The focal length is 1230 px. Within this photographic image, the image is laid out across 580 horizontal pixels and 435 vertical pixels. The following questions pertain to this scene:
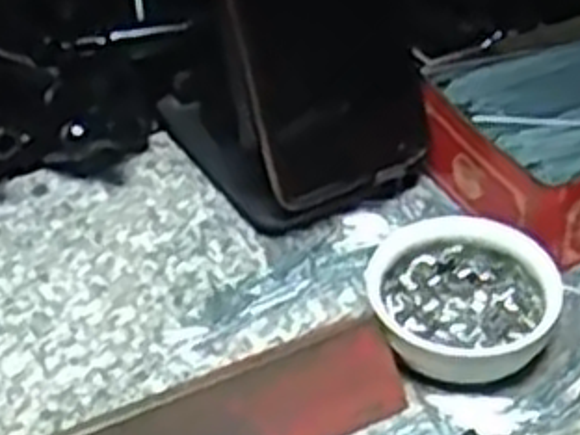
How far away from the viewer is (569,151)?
1.683 feet

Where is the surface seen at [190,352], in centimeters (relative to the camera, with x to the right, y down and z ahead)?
(-3.8, 5.2, 47.9)

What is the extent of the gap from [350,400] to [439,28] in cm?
21.7

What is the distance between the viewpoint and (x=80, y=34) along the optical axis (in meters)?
0.57

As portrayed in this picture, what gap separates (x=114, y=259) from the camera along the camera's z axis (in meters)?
0.52

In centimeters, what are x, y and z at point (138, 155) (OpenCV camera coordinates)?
(-7.0, -2.9, 57.2)

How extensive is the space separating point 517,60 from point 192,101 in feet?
0.50

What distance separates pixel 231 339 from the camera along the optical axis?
48.4cm

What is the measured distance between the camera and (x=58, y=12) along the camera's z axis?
574 millimetres

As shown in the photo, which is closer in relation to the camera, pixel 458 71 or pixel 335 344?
pixel 335 344

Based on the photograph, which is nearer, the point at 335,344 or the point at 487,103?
the point at 335,344

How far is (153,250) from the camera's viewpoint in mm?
523

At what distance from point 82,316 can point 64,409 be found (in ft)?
0.16

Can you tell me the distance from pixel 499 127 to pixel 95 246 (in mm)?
179

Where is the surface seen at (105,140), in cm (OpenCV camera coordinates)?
(-8.0, -3.3, 53.5)

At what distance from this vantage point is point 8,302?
0.50m

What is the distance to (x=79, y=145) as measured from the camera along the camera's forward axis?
0.55m

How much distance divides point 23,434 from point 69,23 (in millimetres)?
208

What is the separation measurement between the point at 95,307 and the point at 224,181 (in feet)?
0.29

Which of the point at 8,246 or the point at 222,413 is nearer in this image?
the point at 222,413

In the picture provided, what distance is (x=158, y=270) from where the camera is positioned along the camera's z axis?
0.51 m
